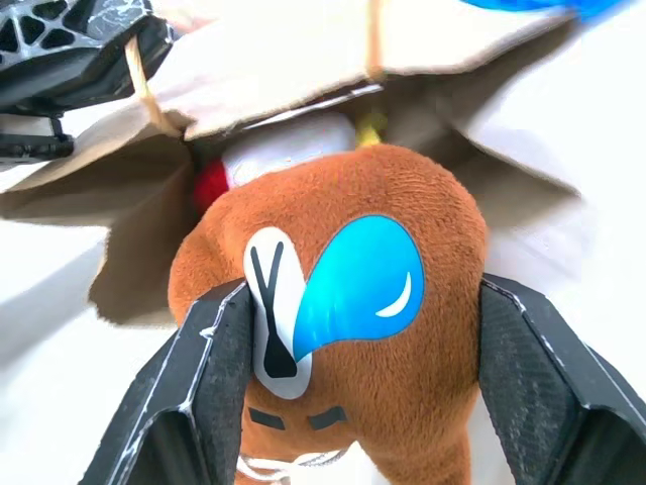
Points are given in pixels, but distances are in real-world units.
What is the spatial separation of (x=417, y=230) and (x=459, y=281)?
0.014m

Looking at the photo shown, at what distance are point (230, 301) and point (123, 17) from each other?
8.6cm

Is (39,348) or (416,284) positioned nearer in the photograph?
(416,284)

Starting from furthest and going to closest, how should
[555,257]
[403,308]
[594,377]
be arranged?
[555,257] > [403,308] > [594,377]

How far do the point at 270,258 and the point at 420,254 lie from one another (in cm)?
3.3

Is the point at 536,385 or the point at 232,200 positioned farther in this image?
the point at 232,200

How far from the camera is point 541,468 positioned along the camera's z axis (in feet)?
0.212

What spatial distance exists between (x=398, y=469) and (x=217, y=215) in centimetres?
7.6

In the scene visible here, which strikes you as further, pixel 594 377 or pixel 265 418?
pixel 265 418

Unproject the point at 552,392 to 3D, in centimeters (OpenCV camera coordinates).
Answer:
(3.7, 2.4, 6.2)

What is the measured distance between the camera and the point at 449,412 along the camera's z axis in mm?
84

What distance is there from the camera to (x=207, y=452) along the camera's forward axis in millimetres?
64

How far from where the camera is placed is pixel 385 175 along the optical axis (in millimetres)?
92

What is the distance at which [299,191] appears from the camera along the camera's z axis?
9.5 cm

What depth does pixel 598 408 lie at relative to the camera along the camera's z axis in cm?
5.7

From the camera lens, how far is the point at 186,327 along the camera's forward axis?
2.87 inches

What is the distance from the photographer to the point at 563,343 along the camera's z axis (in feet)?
0.216

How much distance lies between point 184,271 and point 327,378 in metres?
0.050

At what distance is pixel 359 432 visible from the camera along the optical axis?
3.45 inches

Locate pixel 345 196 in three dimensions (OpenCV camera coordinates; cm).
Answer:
(0.6, -1.1, 9.1)

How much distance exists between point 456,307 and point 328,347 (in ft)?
0.093

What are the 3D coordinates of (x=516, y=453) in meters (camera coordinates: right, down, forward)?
(0.036, 0.038, 0.071)

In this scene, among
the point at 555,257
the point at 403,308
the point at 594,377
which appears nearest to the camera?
the point at 594,377
